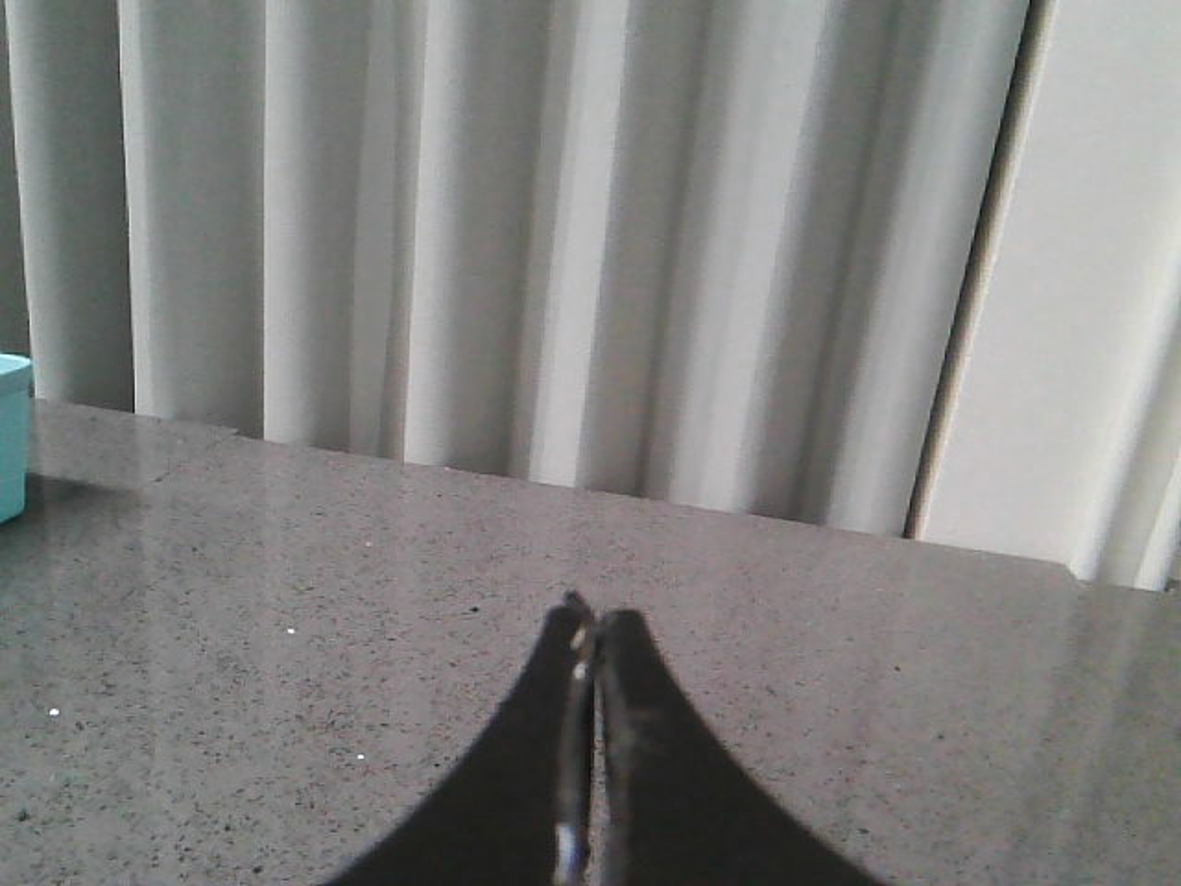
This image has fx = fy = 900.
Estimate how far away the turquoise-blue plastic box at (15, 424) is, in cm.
57.5
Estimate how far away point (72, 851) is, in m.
0.342
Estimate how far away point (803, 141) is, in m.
0.628
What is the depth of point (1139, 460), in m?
0.640
